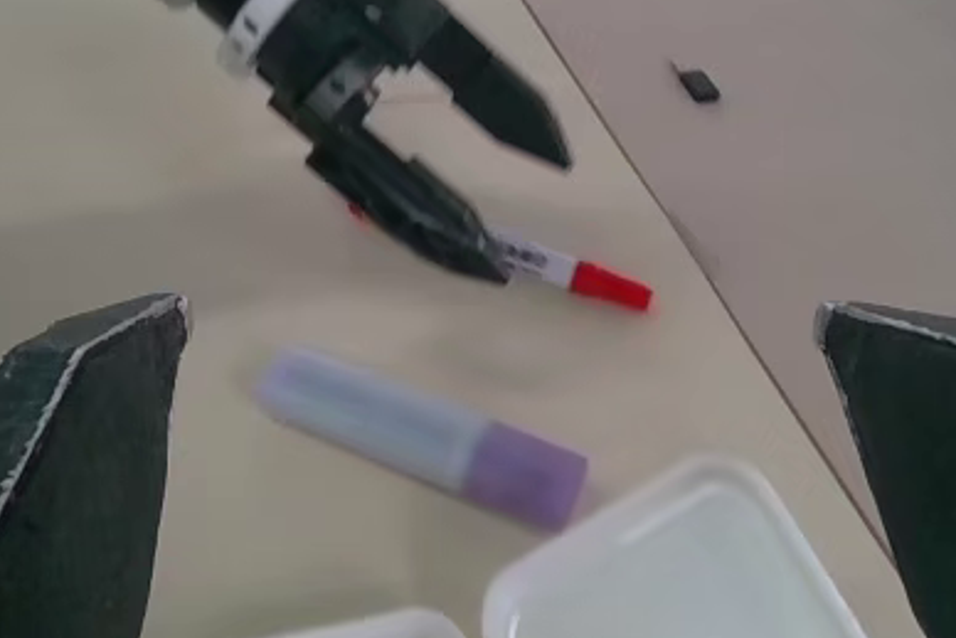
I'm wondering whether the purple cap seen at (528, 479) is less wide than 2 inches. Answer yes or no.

yes

